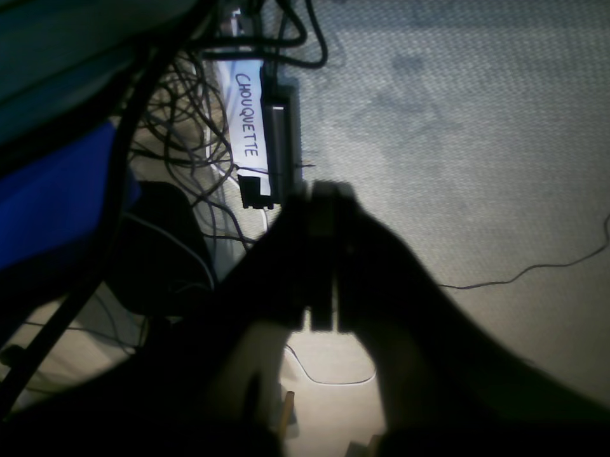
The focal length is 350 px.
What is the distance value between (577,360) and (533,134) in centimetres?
87.4

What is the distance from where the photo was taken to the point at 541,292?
913mm

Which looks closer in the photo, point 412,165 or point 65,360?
point 412,165

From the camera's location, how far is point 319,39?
1.954 feet

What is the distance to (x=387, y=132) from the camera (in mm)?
684

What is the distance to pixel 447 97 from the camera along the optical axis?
2.070ft

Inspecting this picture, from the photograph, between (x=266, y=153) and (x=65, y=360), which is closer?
(x=266, y=153)

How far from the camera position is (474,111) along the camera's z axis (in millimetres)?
642

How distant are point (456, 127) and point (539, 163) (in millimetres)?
202

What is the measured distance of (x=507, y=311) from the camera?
96.5 centimetres

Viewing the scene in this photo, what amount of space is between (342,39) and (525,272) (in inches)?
28.73

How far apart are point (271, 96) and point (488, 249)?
62.6 cm

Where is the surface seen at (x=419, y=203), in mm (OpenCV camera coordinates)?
(259, -57, 773)

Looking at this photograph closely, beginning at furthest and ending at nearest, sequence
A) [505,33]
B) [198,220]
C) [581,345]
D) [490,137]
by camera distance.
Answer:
[581,345] > [198,220] > [490,137] > [505,33]

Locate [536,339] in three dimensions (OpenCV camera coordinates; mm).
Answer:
(720, 347, 1035)

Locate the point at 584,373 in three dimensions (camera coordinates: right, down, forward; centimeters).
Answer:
(95.8, 49.7, 112.4)

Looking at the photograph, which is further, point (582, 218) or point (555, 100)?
point (582, 218)

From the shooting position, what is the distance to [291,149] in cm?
67.7

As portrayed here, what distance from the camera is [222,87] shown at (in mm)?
613

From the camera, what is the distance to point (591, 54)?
56.5 cm

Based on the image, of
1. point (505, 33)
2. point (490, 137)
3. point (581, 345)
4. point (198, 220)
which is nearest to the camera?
point (505, 33)

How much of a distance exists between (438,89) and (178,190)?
558mm

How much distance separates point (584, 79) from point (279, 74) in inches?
21.49
